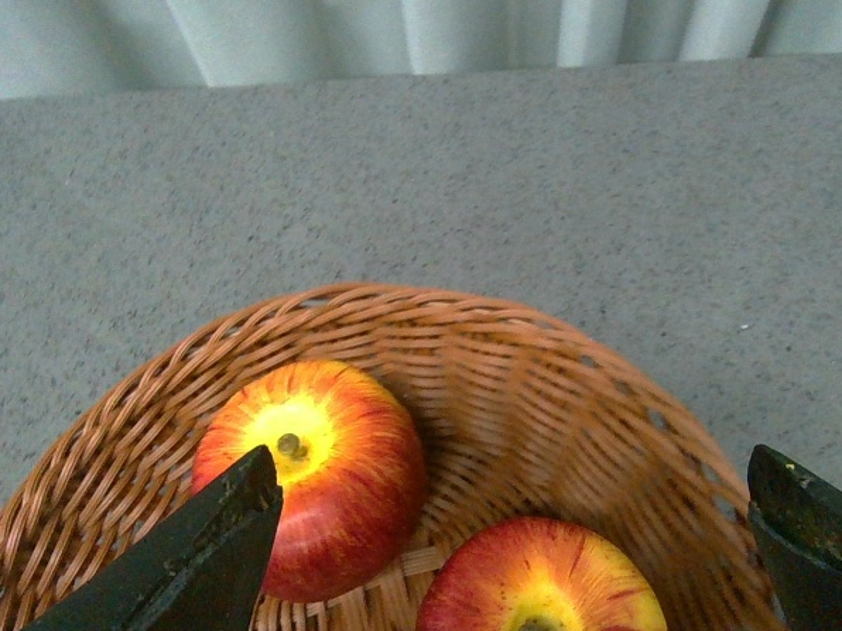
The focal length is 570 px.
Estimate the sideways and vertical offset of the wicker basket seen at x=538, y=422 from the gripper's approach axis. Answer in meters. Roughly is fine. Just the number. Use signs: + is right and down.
(0.02, 0.06)
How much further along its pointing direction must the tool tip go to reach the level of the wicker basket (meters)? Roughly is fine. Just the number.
0.08
